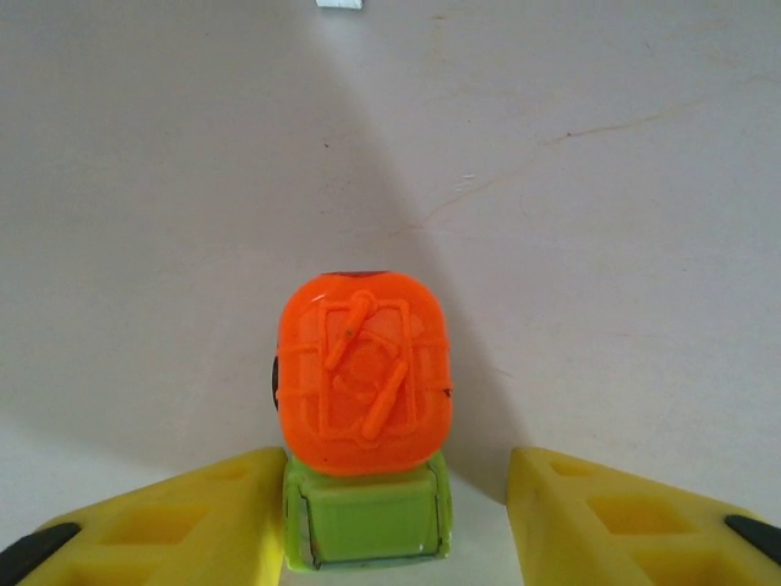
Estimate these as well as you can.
If I'm looking through this camera, how far away is the orange-topped car at pixel 364,383? A rough figure will do. Tell me briefly. About 7 centimetres from the camera.
